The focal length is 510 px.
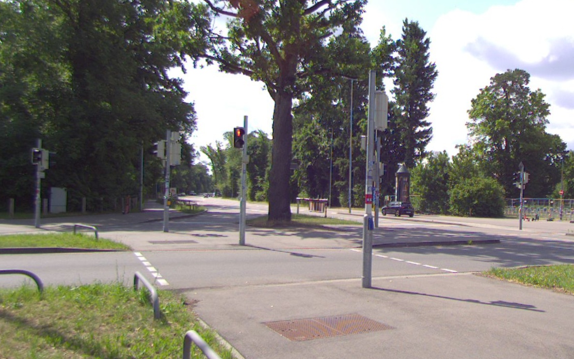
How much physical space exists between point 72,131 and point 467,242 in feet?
73.8

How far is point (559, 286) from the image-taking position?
792 centimetres

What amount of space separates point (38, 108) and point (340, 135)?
49633mm

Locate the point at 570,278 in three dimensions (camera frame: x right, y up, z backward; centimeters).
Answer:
(496, -166, -824)

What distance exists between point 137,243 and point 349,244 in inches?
221

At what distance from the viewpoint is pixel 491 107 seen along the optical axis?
75544 millimetres

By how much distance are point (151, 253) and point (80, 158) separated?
23.6 metres

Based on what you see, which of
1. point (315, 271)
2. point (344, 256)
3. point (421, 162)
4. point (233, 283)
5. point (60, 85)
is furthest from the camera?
point (421, 162)

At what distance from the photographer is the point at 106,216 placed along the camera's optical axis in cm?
2763

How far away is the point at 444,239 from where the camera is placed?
1640cm

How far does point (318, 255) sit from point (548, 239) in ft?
33.7

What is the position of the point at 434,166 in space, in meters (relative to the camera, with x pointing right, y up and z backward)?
(16.78, 1.44, -56.25)

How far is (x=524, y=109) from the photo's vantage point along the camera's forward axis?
74807 mm

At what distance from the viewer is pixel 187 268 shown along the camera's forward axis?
32.1ft

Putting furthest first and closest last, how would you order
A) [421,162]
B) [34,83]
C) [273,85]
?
1. [421,162]
2. [34,83]
3. [273,85]

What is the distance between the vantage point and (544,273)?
880 centimetres

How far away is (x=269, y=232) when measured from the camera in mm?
17156

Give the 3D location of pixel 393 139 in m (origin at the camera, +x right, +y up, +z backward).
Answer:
(14.95, 5.32, -69.75)

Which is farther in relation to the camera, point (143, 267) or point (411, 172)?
point (411, 172)

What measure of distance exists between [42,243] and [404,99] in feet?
187

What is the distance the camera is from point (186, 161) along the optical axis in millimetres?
67712

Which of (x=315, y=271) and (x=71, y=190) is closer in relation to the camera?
(x=315, y=271)

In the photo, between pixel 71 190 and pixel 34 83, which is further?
pixel 71 190
